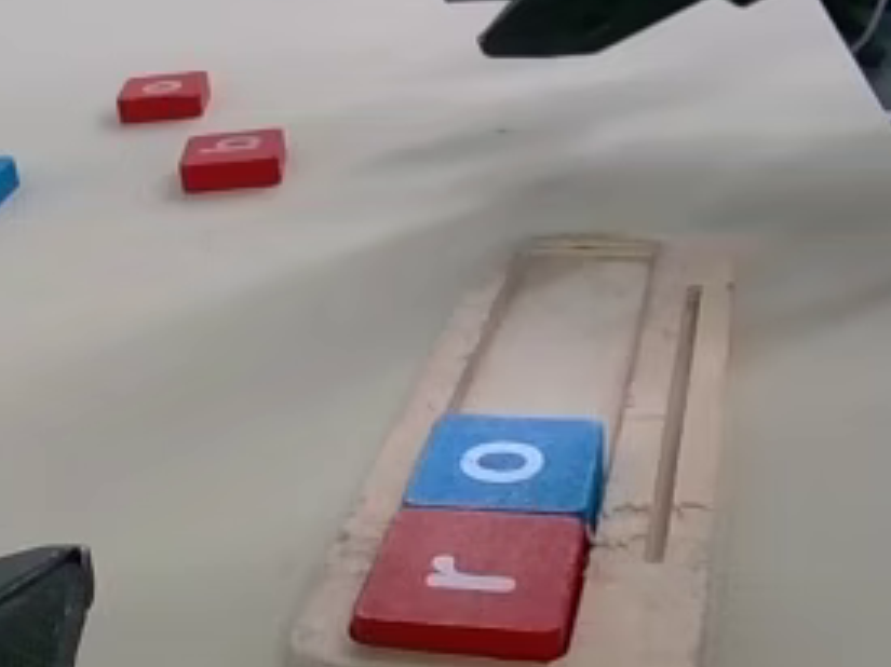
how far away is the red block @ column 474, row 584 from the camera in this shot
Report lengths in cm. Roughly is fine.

Looks like 19 cm.

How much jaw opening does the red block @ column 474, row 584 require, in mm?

Best guess: 31 mm.

